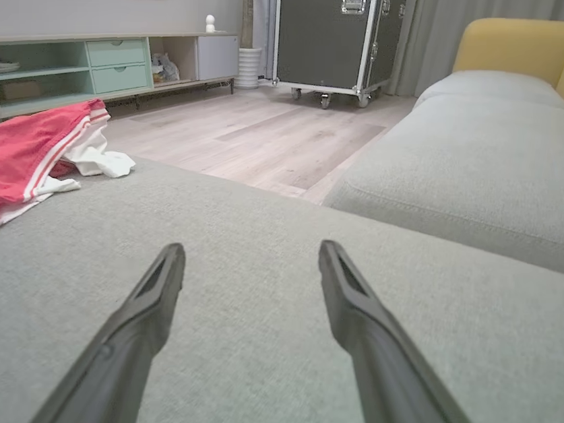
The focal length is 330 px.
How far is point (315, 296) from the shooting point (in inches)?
9.66

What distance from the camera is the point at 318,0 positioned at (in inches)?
94.26

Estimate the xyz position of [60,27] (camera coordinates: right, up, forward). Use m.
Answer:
(-1.391, 1.165, 1.972)

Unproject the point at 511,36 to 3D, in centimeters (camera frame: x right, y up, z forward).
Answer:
(144.6, 110.4, 223.7)

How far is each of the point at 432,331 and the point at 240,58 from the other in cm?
335.7

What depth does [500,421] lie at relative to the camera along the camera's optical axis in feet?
0.575

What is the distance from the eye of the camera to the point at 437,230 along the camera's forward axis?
0.504 metres

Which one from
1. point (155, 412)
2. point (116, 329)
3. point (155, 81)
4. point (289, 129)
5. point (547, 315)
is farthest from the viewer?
point (155, 81)

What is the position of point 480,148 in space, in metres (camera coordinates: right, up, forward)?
(0.374, 0.119, 0.669)

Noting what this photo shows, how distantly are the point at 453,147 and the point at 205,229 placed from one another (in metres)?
0.556

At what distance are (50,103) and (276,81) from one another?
1.685 meters

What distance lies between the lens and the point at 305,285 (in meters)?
0.257

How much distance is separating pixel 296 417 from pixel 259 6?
12.994ft

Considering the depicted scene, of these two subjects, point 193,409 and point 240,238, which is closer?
point 193,409

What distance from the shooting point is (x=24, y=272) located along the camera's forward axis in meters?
0.247

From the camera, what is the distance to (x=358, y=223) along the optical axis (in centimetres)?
37.4

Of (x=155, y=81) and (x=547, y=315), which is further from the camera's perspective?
(x=155, y=81)

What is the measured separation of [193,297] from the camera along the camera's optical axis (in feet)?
0.771

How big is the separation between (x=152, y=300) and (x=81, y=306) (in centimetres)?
18.8

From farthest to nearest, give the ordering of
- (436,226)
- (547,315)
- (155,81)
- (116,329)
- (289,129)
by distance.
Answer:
(155,81)
(289,129)
(436,226)
(547,315)
(116,329)

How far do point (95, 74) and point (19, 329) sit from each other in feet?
7.044

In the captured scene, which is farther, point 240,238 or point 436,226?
point 436,226

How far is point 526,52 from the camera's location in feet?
7.270
